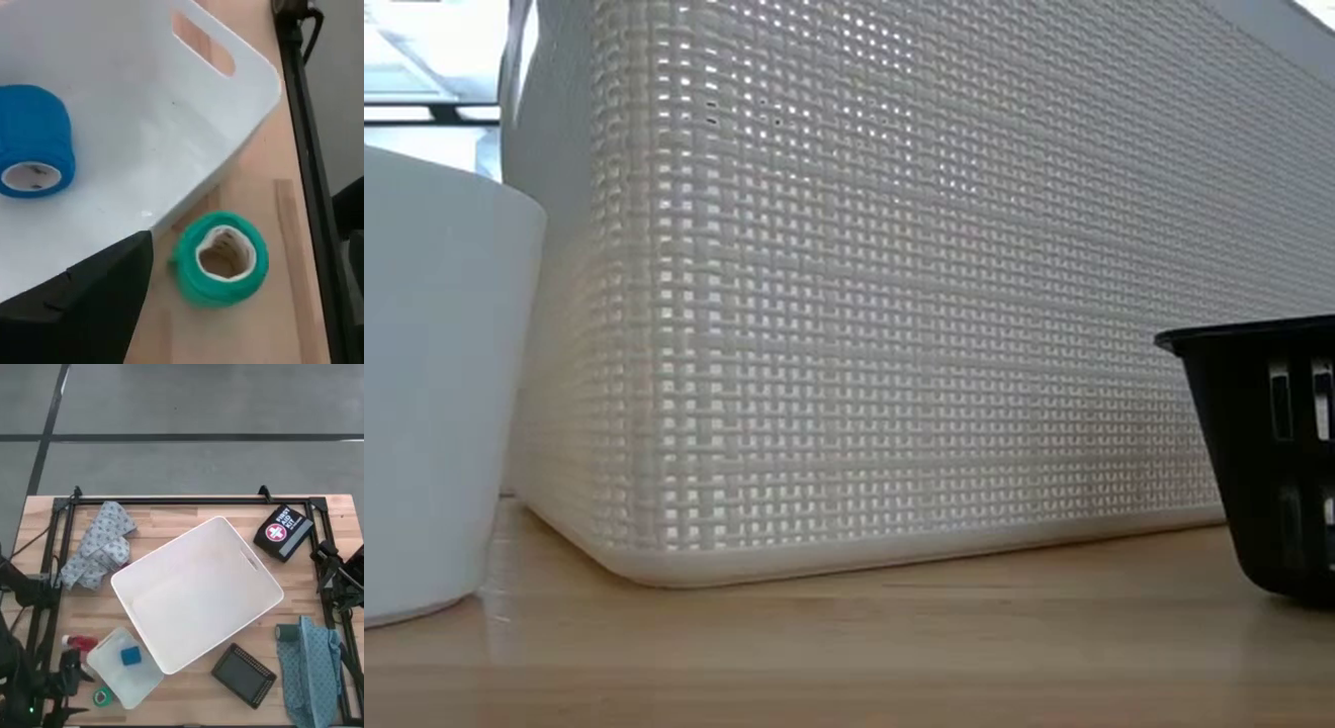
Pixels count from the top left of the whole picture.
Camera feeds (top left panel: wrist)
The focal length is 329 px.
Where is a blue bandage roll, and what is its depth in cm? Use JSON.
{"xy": [24, 141], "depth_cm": 17.7}
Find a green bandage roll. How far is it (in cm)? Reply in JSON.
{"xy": [220, 257], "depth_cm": 21.9}
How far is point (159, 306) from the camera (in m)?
0.203
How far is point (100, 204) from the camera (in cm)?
22.0
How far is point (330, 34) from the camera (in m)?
1.528
